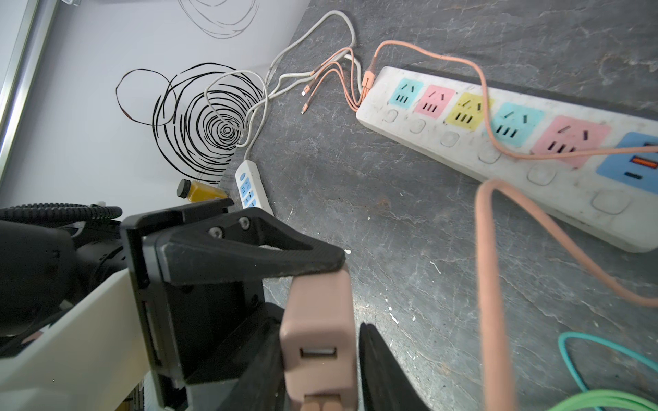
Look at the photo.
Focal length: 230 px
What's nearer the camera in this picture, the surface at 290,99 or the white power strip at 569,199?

white power strip at 569,199

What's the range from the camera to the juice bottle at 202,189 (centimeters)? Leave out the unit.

55.7

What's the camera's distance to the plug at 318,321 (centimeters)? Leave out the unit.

7.5

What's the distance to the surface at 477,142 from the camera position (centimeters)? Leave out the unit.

22.8

